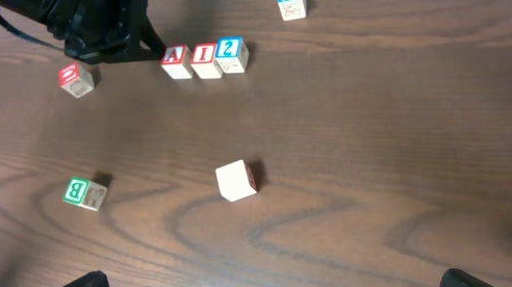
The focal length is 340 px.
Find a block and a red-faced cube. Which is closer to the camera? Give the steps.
Block: at (236, 184), depth ≈ 34.0 cm
Red-faced cube: at (176, 59), depth ≈ 41.4 cm
Depths: 34.0 < 41.4
Closer: block
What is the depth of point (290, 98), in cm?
38.8
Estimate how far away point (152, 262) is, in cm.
36.7
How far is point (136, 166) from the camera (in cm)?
41.4
